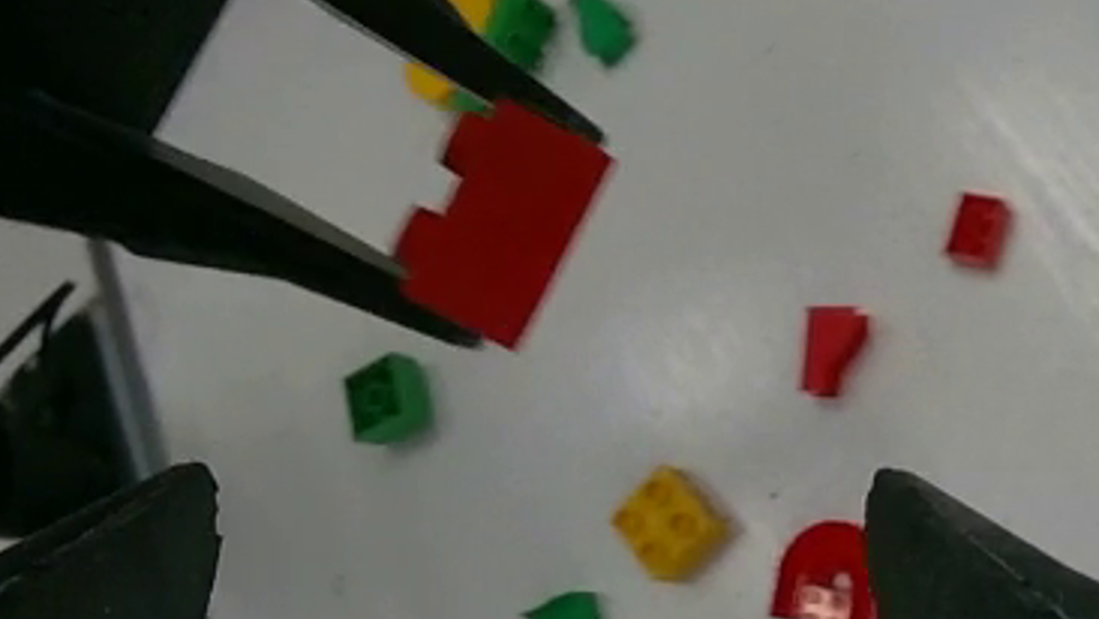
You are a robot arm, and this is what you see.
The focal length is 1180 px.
1. Which direction, right or left, would a robot push the green scrap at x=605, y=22 to get it to the green brick at x=391, y=410?
left
2. Which horizontal direction does the green brick at x=391, y=410 take toward the yellow brick at x=671, y=524 in this image, right or left?
right
3. In this gripper camera view, is the green brick at x=391, y=410 too wide to fit between fingers that open to 1 inch?
yes
